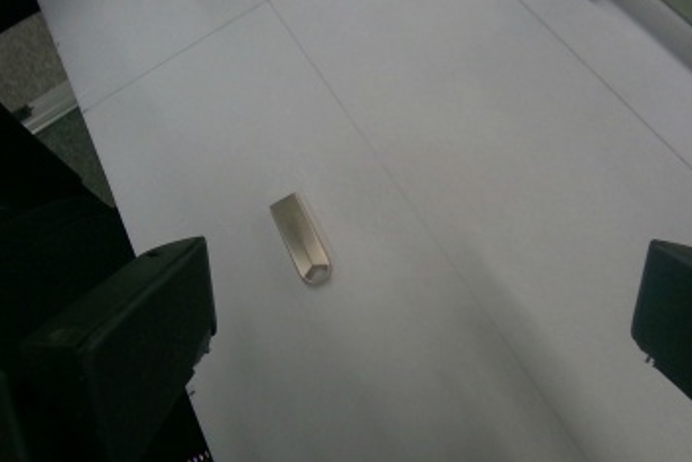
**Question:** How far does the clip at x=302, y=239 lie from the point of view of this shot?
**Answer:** 16.6 centimeters, roughly.

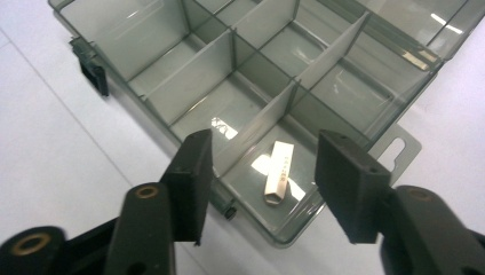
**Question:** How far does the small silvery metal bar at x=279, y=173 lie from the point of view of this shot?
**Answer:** 14.7 centimeters, roughly.

